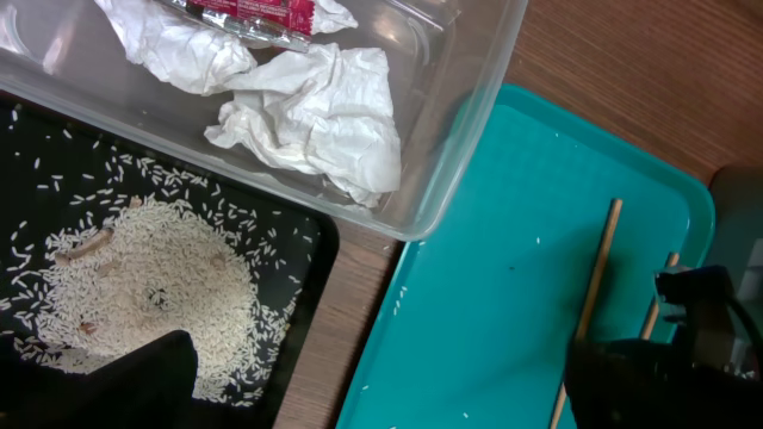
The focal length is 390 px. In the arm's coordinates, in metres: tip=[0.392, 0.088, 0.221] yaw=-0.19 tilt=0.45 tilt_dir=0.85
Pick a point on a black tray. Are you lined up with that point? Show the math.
Black tray: at (32, 136)
Where the gripper would land: (314, 237)
Offset right in the picture ≈ -0.190 m
Offset up in the picture ≈ 0.072 m
Picture right, in the arm's axes = (cos(yaw), sin(yaw)) = (cos(-0.19), sin(-0.19)) = (0.982, -0.189)
Picture up, in the arm's axes = (-sin(yaw), cos(yaw)) = (0.189, 0.982)
Move = offset right · picture right + offset up · picture up = -0.190 · (0.982, -0.189) + 0.072 · (0.189, 0.982) = (-0.173, 0.107) m
Target = tip + move = (0.392, 0.088) + (-0.173, 0.107) = (0.219, 0.195) m
Length of the move = √((-0.173)² + 0.107²) = 0.203 m
Lined up (within 0.02 m)? 0.203 ≥ 0.02, so no
